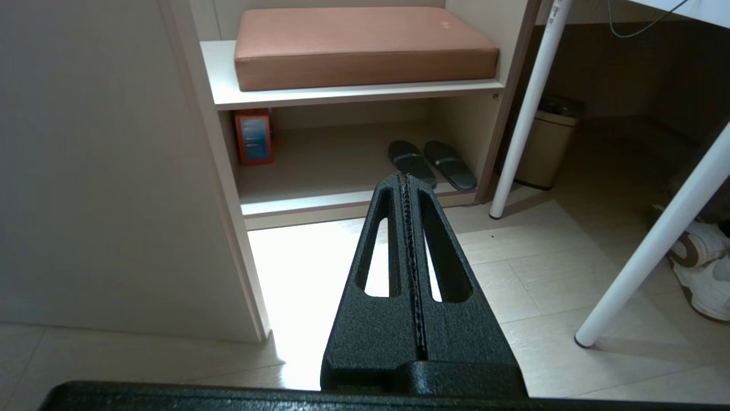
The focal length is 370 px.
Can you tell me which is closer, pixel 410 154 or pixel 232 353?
pixel 232 353

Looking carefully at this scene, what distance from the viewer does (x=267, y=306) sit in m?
0.944

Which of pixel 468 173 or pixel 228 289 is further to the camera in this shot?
pixel 468 173

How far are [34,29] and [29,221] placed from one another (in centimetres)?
37.2

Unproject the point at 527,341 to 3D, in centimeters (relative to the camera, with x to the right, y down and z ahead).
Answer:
(39.2, 32.7, 88.8)

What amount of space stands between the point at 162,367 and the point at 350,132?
99.1cm

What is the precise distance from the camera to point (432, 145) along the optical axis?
1357mm

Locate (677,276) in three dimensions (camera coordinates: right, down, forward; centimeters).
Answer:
(88.7, 19.7, 103.3)

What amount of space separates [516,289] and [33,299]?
116.4 cm

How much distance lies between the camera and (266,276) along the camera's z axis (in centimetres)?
101.2

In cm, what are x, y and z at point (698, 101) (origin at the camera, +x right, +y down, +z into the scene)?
(144.5, -46.3, 157.3)

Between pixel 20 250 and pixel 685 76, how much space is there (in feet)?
7.853

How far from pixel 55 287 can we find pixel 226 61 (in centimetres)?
71.6

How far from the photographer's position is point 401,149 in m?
1.335

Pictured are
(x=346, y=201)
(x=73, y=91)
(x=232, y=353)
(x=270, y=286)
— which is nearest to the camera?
(x=73, y=91)

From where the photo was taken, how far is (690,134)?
1.615 metres

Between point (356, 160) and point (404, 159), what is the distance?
0.174 metres

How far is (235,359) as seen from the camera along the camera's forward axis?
833 millimetres

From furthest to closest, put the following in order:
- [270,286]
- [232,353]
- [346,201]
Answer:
[346,201], [270,286], [232,353]

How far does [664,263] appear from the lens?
1073mm

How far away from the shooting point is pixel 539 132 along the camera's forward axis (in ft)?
4.017

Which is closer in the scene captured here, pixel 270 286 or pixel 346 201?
pixel 270 286

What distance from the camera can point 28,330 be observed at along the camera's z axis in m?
0.874
